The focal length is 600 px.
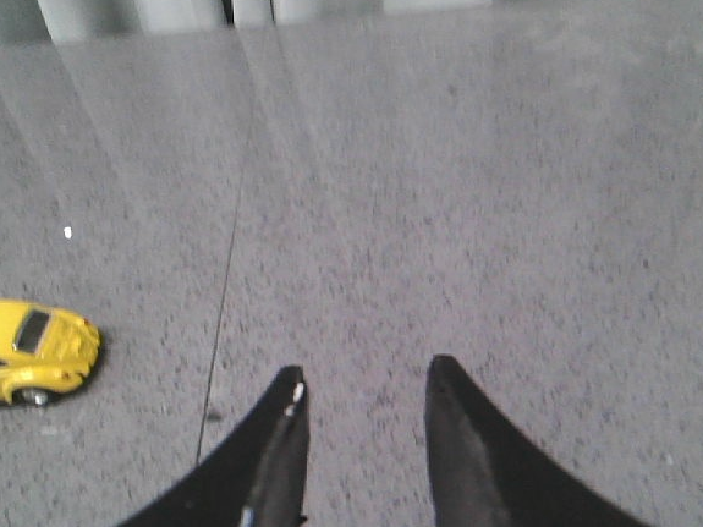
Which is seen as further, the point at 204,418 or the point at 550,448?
the point at 204,418

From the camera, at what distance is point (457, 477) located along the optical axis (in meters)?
0.086

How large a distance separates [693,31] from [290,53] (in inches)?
14.72

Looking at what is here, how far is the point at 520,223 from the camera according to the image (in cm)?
36.9

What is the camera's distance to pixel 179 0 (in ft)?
2.032

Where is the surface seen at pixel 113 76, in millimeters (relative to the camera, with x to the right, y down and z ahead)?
(-224, -176, 569)

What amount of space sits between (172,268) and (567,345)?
0.227 m

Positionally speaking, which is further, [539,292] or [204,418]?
[539,292]

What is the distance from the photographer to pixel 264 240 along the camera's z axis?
0.377 m

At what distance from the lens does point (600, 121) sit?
0.445 metres

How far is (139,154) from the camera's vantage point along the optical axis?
1.516ft

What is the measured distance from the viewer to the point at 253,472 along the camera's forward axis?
0.254 ft

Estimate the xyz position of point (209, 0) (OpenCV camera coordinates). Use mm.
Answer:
(-147, -273, 623)

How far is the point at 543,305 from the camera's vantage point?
0.320m

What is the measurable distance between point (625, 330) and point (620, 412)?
0.162 ft

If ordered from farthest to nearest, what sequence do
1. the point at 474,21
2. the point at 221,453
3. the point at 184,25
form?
the point at 184,25 > the point at 474,21 > the point at 221,453

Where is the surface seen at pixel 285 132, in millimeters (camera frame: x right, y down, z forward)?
(-52, -103, 470)

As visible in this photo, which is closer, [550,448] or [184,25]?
[550,448]

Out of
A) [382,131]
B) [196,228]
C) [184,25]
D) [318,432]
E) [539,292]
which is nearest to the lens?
[318,432]

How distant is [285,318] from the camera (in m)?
0.328

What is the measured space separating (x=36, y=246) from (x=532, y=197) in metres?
0.320

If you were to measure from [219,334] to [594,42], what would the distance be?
1.427 ft

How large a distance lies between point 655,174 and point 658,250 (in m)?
0.076
